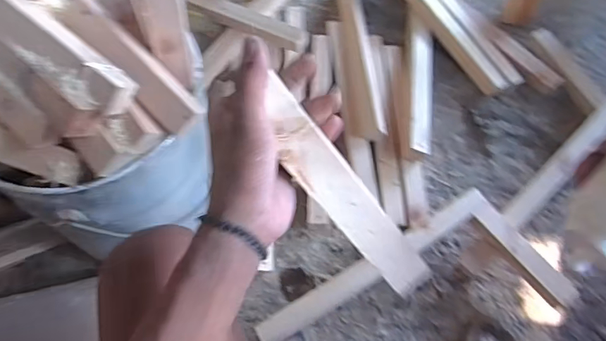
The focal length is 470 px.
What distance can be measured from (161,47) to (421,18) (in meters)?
0.67

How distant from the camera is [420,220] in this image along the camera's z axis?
0.82 m

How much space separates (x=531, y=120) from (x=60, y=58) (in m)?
0.84

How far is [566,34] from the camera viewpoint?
1075 millimetres

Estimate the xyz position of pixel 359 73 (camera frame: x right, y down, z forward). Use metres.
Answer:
(0.114, -0.196, 0.958)

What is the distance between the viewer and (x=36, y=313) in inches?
26.28

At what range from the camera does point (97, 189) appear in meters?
0.52

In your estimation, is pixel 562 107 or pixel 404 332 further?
pixel 562 107

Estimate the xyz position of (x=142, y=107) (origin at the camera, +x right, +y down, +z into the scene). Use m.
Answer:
(-0.168, -0.066, 0.496)

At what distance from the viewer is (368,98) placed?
3.034 ft

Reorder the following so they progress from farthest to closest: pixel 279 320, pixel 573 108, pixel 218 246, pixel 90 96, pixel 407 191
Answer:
pixel 573 108
pixel 407 191
pixel 279 320
pixel 90 96
pixel 218 246

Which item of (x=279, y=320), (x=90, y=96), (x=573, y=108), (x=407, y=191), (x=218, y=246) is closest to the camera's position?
(x=218, y=246)

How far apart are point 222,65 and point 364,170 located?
37.9 cm

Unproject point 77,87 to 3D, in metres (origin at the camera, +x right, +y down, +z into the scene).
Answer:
(-0.220, -0.081, 0.461)

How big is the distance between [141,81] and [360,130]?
49.9 cm

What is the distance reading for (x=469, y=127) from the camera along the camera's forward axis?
937 mm

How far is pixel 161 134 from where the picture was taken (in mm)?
509

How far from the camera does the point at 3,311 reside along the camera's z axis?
2.140 ft

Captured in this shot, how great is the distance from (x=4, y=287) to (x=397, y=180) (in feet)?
2.33

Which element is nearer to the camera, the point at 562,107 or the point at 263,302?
the point at 263,302

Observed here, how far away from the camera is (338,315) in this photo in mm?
793

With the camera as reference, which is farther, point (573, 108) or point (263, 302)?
point (573, 108)

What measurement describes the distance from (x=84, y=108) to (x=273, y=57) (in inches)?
24.22
